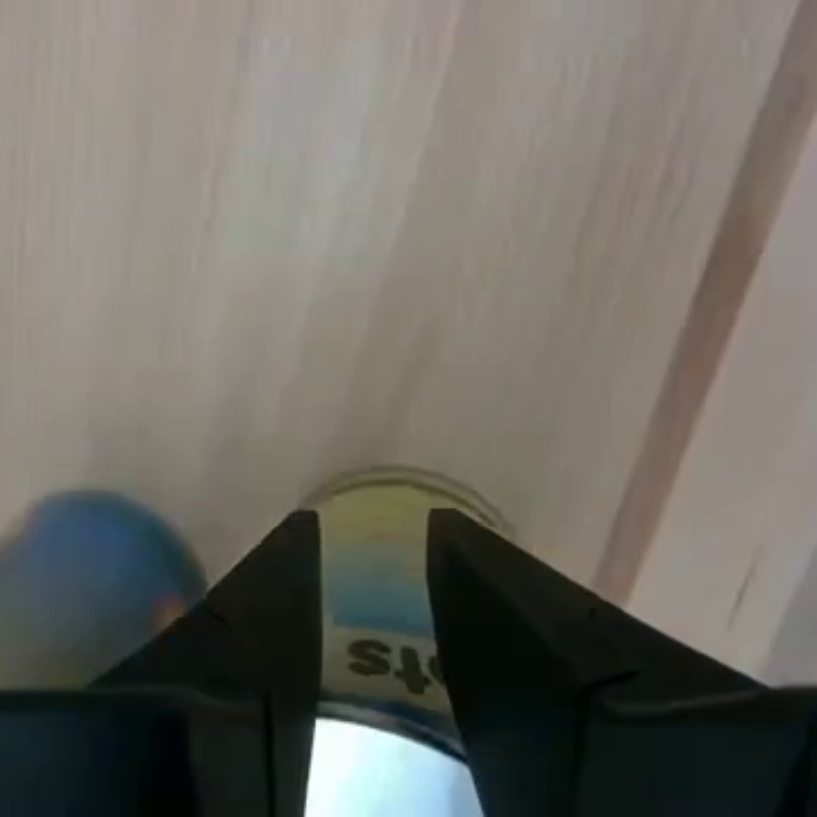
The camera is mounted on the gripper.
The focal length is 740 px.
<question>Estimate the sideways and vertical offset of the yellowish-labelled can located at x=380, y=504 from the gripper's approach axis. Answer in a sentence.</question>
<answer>To center the yellowish-labelled can located at x=380, y=504 on the tool axis, the gripper moves 0.8 centimetres to the right and 2.8 centimetres down.</answer>
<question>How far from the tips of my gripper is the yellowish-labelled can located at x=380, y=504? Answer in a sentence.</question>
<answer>The gap between the jaw tips and the yellowish-labelled can located at x=380, y=504 is about 7.4 centimetres.</answer>
